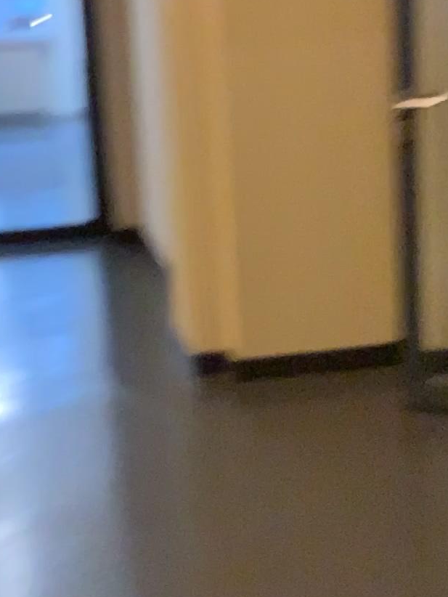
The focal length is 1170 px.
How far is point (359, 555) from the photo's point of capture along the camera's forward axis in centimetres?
299

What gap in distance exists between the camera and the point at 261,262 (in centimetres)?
429

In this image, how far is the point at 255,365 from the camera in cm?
436

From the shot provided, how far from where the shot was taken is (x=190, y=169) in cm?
419

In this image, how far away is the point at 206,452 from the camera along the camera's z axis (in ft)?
12.1

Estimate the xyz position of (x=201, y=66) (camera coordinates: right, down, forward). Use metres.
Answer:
(-0.08, -0.83, 4.12)

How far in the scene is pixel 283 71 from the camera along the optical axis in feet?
13.5

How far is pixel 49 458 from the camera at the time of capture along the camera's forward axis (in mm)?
3682

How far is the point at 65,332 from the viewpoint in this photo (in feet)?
15.5

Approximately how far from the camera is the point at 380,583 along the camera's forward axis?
2858 mm
